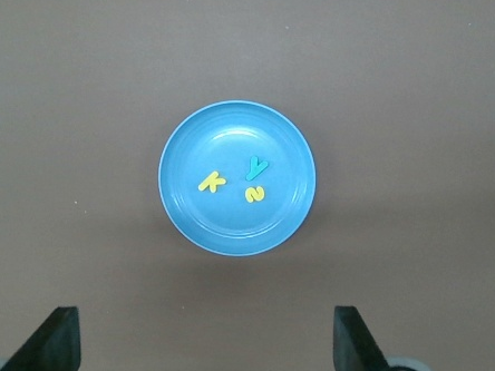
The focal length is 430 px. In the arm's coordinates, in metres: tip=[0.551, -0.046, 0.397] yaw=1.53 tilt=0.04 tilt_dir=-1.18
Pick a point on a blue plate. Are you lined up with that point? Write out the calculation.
Blue plate: at (238, 171)
Spot straight below the gripper: (239, 168)
Error right in the picture ≈ -0.002 m
Error up in the picture ≈ -0.003 m
Picture right, in the arm's axes = (cos(yaw), sin(yaw)) = (cos(1.53), sin(1.53)) = (0.041, 0.999)
Picture up, in the arm's axes = (-sin(yaw), cos(yaw)) = (-0.999, 0.041)
Move = error right × picture right + error up × picture up = -0.002 × (0.041, 0.999) + (-0.003) × (-0.999, 0.041) = (0.003, -0.002) m
Goal = tip + move = (0.551, -0.046) + (0.003, -0.002) = (0.554, -0.048) m
Distance to move = √(0.003² + (-0.002)²) = 0.004 m
Lined up (within 0.02 m)? 0.004 < 0.02, so yes
